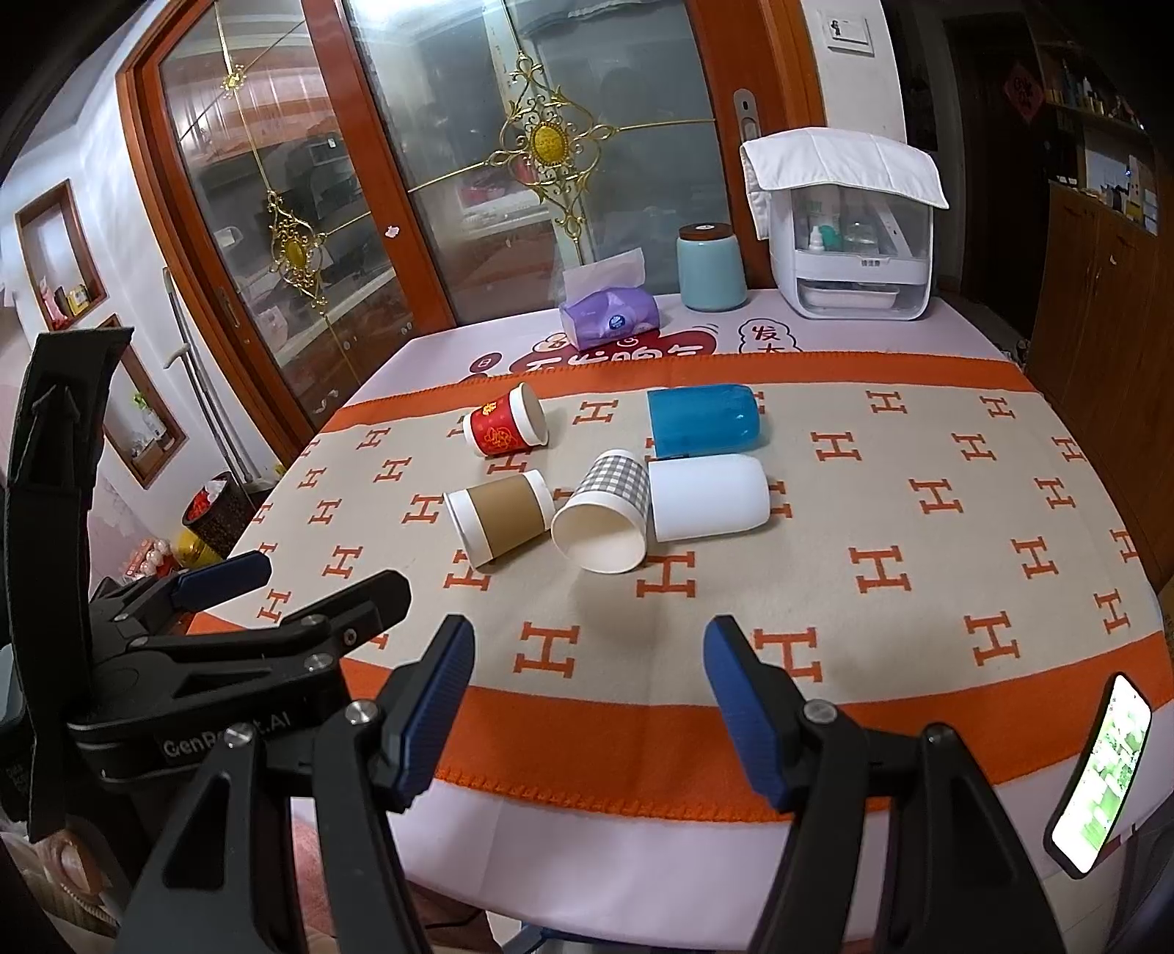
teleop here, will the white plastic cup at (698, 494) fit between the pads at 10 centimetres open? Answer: yes
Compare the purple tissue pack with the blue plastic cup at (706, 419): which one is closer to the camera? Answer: the blue plastic cup
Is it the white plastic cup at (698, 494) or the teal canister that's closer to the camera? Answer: the white plastic cup
